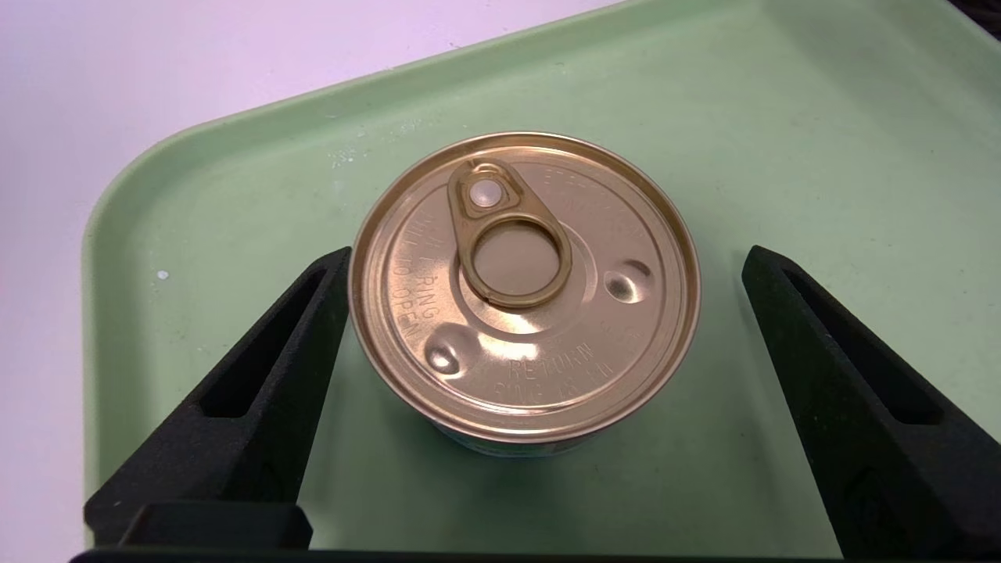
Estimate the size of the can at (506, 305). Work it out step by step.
Real span ≈ 6.6 cm
Opposite edges: (409, 403), (640, 172)
Span in pixels = √((640 - 409)² + (403 - 172)²) = 327 px
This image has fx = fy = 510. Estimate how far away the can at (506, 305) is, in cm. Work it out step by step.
Distance = focal length × real span / span in pixels = 510 × 6.6 / 327 = 10.3 cm
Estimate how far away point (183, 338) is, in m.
0.131
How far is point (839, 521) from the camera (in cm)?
8.0
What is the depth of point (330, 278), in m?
0.102
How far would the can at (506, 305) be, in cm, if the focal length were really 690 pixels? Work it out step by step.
Distance = focal length × real span / span in pixels = 690 × 6.6 / 327 = 13.9 cm
